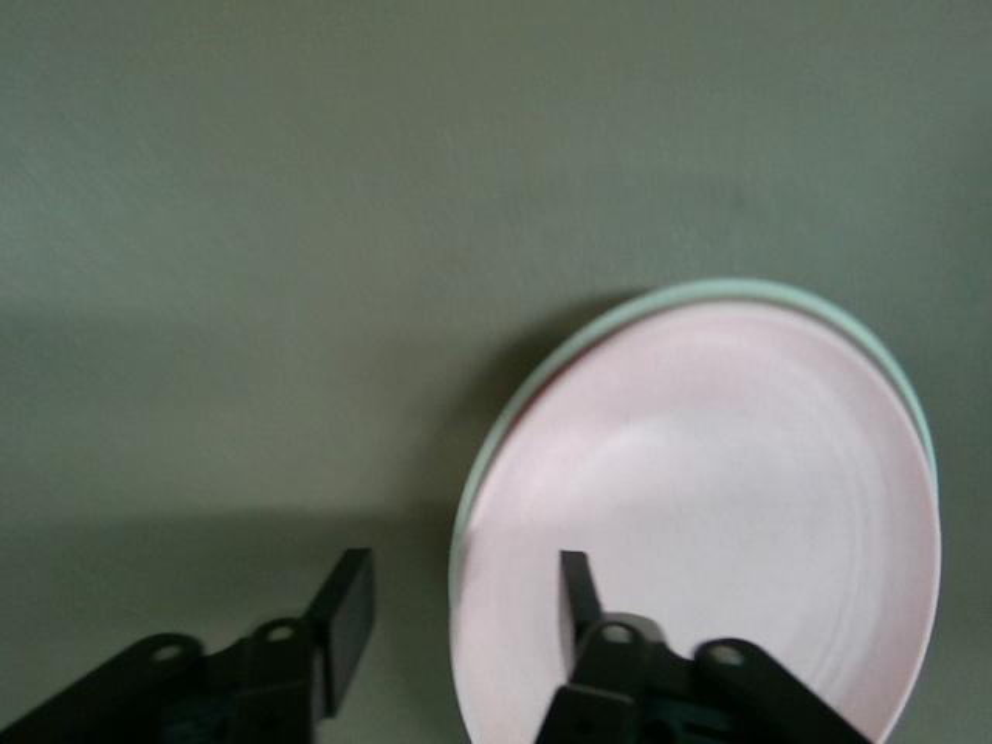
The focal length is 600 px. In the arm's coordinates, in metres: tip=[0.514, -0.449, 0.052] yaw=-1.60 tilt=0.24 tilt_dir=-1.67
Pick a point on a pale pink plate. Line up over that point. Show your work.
Pale pink plate: at (724, 440)
Going straight down, the gripper lands at: (450, 572)
Gap right in the picture: about 0.101 m
Gap up in the picture: about 0.033 m
Picture right, in the arm's axes = (cos(yaw), sin(yaw)) = (cos(-1.60), sin(-1.60)) = (-0.029, -1.000)
Picture up, in the arm's axes = (-sin(yaw), cos(yaw)) = (1.000, -0.029)
Move = gap right * picture right + gap up * picture up = 0.101 * (-0.029, -1.000) + 0.033 * (1.000, -0.029) = (0.030, -0.102) m
Goal = tip + move = (0.514, -0.449) + (0.030, -0.102) = (0.544, -0.551) m
Distance to move = sqrt(0.030^2 + (-0.102)^2) = 0.106 m
Lined up to begin with (within 0.02 m)? 0.106 >= 0.02, so no
